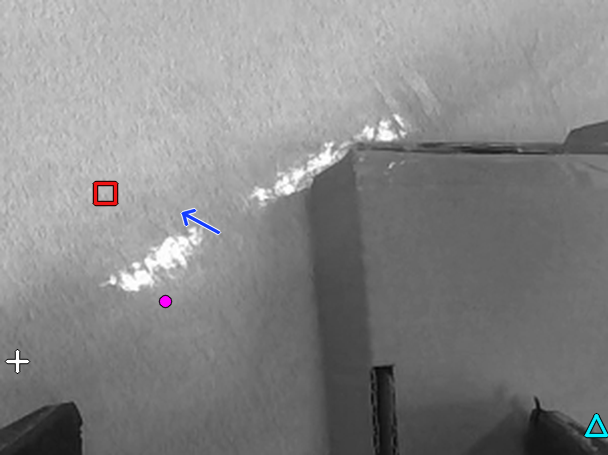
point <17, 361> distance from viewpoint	0.158 metres
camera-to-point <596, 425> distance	0.151 metres
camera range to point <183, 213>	0.170 metres
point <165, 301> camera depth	0.166 metres
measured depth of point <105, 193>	0.167 metres
